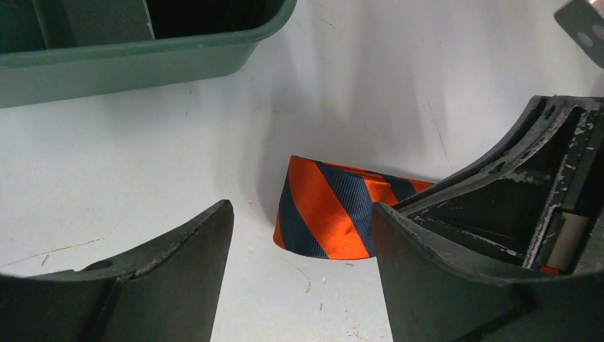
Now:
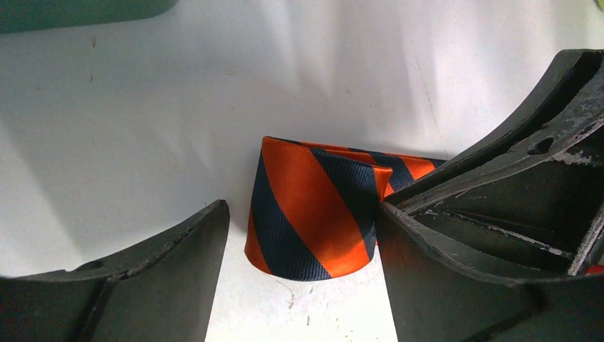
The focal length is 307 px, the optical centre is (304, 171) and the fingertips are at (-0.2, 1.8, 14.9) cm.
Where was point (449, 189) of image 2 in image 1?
[432, 199]
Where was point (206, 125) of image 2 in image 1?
[253, 147]
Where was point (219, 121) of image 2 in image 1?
[262, 144]
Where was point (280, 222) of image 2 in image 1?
[297, 219]
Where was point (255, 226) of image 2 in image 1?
[279, 221]
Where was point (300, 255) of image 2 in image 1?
[312, 245]
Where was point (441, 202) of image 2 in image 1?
[426, 210]
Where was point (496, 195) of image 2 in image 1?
[469, 206]
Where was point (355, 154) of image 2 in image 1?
[368, 174]
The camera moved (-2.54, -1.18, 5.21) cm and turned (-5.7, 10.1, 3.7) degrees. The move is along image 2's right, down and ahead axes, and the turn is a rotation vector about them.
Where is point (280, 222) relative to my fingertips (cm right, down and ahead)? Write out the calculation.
In image 1: (297, 219)
Lens distortion: small
Without the rotation = (297, 219) rotated by (5.7, -10.1, -3.7) degrees = (245, 191)
Parallax in x = 245 - 280 = -35 px
Pixels from centre = 245 - 304 = -59 px
Depth = (focal length * move right - pixels from centre * move ahead) / parallax = (307 * (-2.54) - (-59) * 5.21) / (-35) = (-779.78 - (-307.39)) / (-35) = -472.39 / (-35) = 13.5 cm
Right of the camera = (x - centre x) * depth / focal length = (280 - 304) * 13.5 / 307 = -1.1 cm
Down from the camera = (y - centre y) * depth / focal length = (222 - 171) * 13.5 / 307 = 2.2 cm
Offset = (right, down, depth) - fingertips = (-1.1, 2.2, 13.5) - (-0.2, 1.8, 14.9) = (-0.9, 0.4, -1.4) cm
Would the fingertips close on that exact spot? yes
